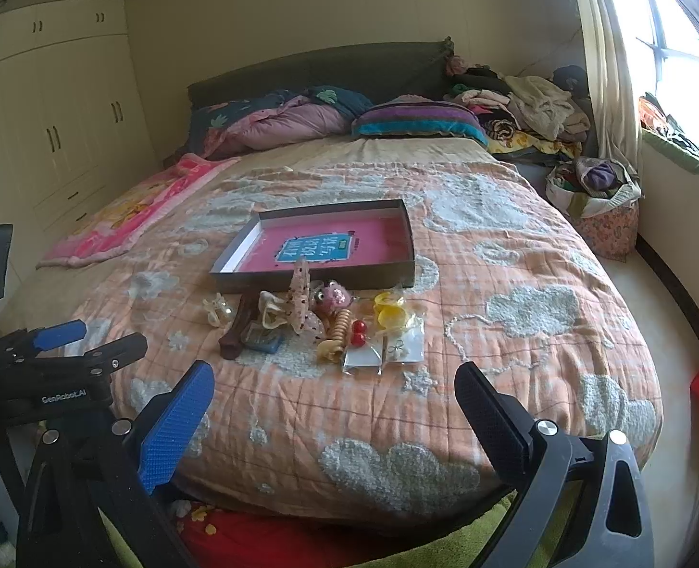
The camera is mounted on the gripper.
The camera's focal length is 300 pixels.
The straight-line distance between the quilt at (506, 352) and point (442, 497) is 17 cm.
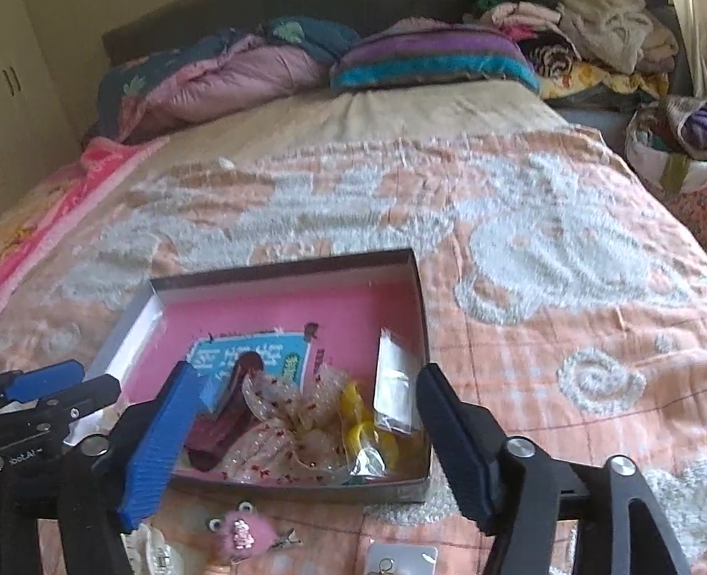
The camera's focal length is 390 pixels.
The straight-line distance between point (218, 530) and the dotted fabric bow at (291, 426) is 9 cm.
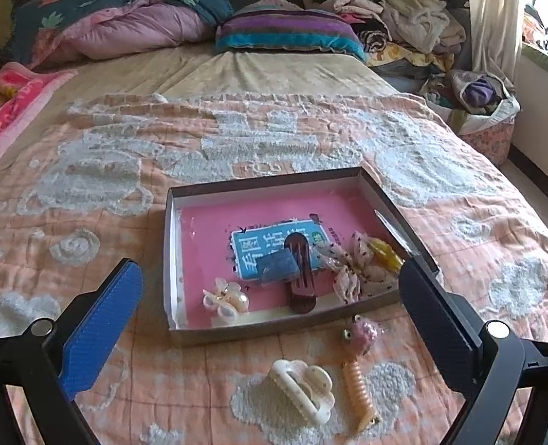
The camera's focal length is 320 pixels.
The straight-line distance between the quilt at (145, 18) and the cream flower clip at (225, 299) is 123 cm.
